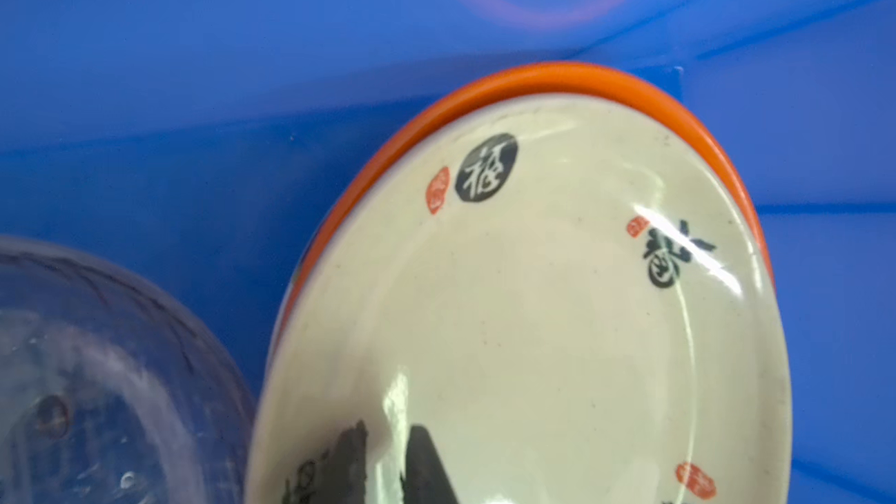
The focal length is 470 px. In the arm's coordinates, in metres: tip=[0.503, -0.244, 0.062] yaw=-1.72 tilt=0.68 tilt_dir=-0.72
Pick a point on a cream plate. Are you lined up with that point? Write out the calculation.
Cream plate: at (536, 304)
Going straight down, the gripper lands at: (379, 442)
Error right in the picture ≈ 0.045 m
Error up in the picture ≈ 0.024 m
Picture right, in the arm's axes = (cos(yaw), sin(yaw)) = (cos(-1.72), sin(-1.72)) = (-0.149, -0.989)
Picture up, in the arm's axes = (-sin(yaw), cos(yaw)) = (0.989, -0.149)
Move = error right × picture right + error up × picture up = 0.045 × (-0.149, -0.989) + 0.024 × (0.989, -0.149) = (0.017, -0.048) m
Target = tip + move = (0.503, -0.244) + (0.017, -0.048) = (0.520, -0.292) m
Length of the move = √(0.017² + (-0.048)²) = 0.051 m
Lined up (within 0.02 m)? 0.051 ≥ 0.02, so no
